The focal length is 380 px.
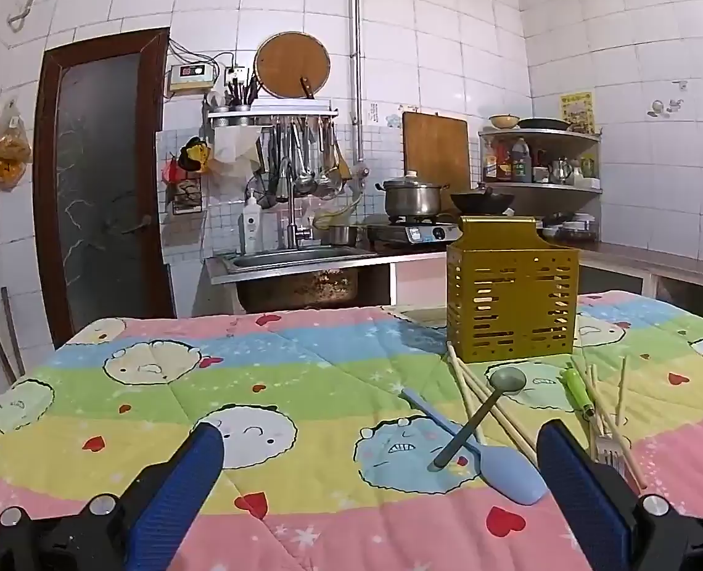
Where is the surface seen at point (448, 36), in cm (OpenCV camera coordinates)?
(54.9, -153.3, 191.2)

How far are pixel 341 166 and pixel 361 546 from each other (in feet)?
5.606

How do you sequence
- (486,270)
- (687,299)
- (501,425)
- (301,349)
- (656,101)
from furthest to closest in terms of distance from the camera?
(656,101)
(687,299)
(301,349)
(486,270)
(501,425)

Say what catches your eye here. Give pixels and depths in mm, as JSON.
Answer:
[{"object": "gold slotted utensil holder", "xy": [511, 297], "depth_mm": 403}, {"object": "grey-green spoon", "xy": [480, 414], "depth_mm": 288}, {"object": "light blue spoon", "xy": [493, 470], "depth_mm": 223}, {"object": "green-handled fork", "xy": [594, 414], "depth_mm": 265}, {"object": "striped cartoon quilt", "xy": [286, 544], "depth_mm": 176}, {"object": "pot", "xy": [415, 198], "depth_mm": 1546}]

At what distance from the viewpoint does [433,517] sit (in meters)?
0.191

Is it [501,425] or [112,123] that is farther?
[112,123]

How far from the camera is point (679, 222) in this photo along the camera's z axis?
4.692 feet

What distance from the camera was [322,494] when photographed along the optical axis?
8.61 inches

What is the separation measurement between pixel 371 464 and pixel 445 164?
2.003 m

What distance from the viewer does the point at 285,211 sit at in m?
1.676

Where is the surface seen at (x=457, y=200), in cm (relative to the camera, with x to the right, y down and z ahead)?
(50.8, -42.1, 177.2)

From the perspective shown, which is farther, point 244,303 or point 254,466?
point 244,303

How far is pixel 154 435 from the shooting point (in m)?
0.278

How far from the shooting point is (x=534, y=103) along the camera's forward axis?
2230 millimetres

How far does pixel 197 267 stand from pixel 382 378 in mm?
1451

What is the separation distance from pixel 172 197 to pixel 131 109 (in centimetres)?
51.0

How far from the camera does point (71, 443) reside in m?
0.252

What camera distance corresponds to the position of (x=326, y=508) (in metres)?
0.207
